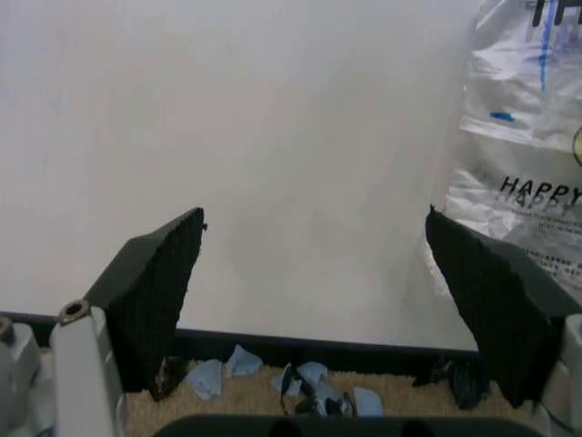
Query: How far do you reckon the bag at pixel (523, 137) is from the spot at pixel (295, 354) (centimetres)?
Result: 38.4 centimetres
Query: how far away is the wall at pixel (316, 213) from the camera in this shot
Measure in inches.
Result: 16.0 inches
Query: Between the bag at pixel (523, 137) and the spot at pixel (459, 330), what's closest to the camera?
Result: The bag at pixel (523, 137)
